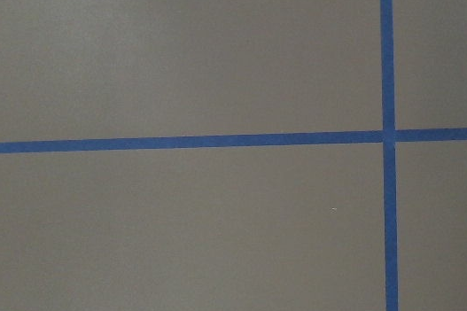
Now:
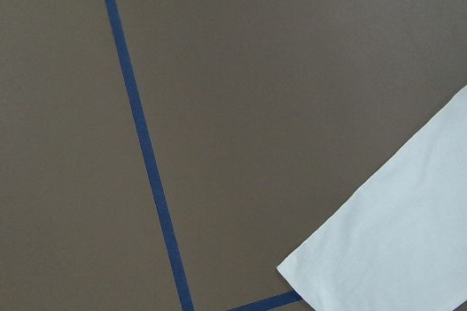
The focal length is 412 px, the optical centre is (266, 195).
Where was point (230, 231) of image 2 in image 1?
[455, 46]
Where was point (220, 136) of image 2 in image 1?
out of view
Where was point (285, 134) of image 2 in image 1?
out of view
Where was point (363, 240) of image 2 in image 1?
out of view
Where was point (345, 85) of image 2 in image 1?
out of view
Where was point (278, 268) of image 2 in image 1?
out of view
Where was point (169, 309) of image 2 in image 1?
[369, 112]
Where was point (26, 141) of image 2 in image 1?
out of view
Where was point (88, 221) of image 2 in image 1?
[306, 2]
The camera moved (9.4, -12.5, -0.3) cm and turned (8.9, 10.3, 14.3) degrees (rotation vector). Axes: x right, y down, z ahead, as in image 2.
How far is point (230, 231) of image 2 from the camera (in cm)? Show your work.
Match in image 1: (455, 46)
Lens distortion: small
Corrected for the turn = (455, 46) rotated by (-8.9, -10.3, -14.3) degrees = (335, 92)
Shift in y = 92 - 231 = -139 px
Pixels from centre = 92 - 195 = -103 px
Depth = (focal length * move down - pixels from centre * move ahead) / shift = (412 * (-12.5) - (-103) * (-0.3)) / (-139) = (-5150 - 30.9) / (-139) = -5180.9 / (-139) = 37.3 cm
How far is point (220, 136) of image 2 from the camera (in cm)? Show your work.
Match in image 1: out of view, so can't triangulate
Estimated depth ≈ 38.2 cm
